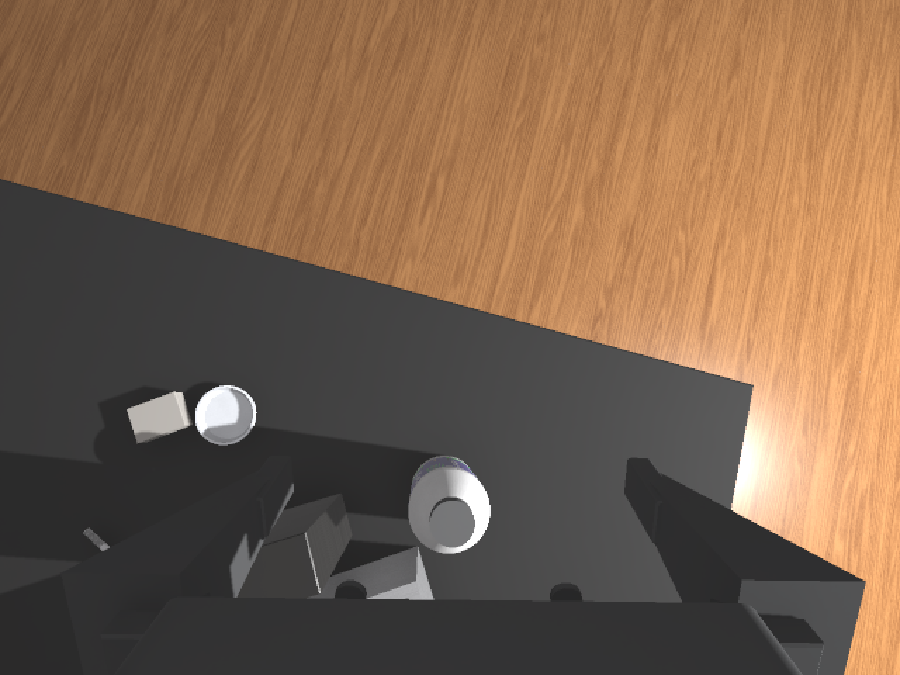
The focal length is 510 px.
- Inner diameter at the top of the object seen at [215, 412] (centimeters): 4.9 cm
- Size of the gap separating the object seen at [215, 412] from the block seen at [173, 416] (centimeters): 0.7 cm
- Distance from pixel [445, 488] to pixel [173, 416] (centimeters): 26.0 cm
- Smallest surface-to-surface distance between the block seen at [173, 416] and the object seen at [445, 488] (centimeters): 20.7 cm
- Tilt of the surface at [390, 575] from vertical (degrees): 0 deg
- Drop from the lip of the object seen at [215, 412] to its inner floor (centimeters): 0.8 cm
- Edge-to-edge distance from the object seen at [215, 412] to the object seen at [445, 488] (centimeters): 15.2 cm
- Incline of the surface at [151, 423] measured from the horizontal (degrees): 0 deg
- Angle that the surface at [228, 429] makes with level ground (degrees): 0 deg
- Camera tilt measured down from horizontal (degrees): 82 deg
